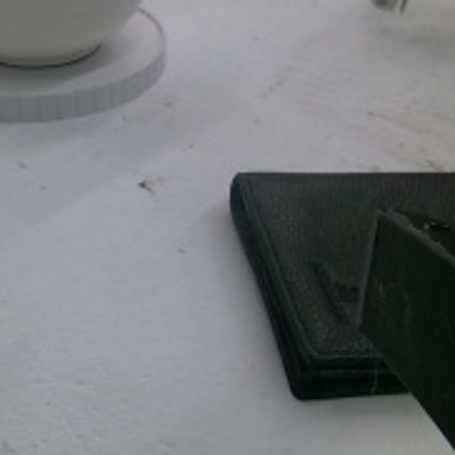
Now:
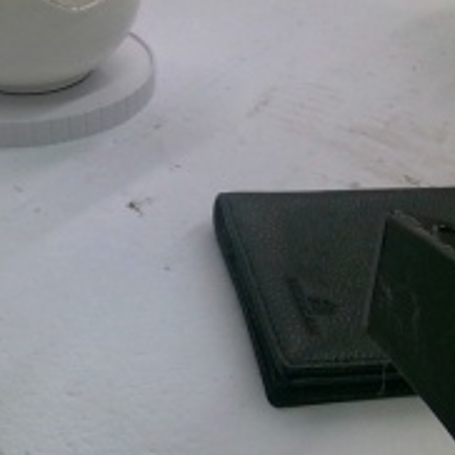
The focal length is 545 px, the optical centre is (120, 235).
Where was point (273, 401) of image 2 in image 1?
[297, 393]
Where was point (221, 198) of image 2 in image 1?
[239, 178]
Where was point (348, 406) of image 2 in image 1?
[377, 400]
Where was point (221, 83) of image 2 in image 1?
[233, 63]
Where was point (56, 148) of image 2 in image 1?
[62, 125]
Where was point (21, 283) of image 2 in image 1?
[26, 264]
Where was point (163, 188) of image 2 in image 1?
[176, 168]
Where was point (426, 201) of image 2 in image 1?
[454, 186]
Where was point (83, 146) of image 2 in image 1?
[91, 123]
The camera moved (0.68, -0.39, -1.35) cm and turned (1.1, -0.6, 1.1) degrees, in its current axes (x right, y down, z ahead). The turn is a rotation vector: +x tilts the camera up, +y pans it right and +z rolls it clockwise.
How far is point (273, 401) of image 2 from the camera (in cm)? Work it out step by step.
In image 1: (297, 393)
Lens distortion: small
Without the rotation = (297, 393) rotated by (-1.1, 0.6, -1.1) degrees = (308, 401)
Parallax in x = 308 − 273 = 35 px
Pixels from centre = 308 − 120 = 188 px
Depth = (focal length × move right − pixels from centre × move ahead) ÷ parallax = (545 × 0.68 − 188 × (-1.35)) ÷ 35 = (370.6 − (-253.8)) ÷ 35 = 624.4 ÷ 35 = 17.8 cm
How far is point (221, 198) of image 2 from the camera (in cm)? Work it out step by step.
In image 1: (239, 178)
Lens distortion: small
Without the rotation = (239, 178) rotated by (-1.1, 0.6, -1.1) degrees = (244, 186)
Parallax in x = 244 − 221 = 23 px
Pixels from centre = 244 − 120 = 124 px
Depth = (focal length × move right − pixels from centre × move ahead) ÷ parallax = (545 × 0.68 − 124 × (-1.35)) ÷ 23 = (370.6 − (-167.4)) ÷ 23 = 538 ÷ 23 = 23.4 cm
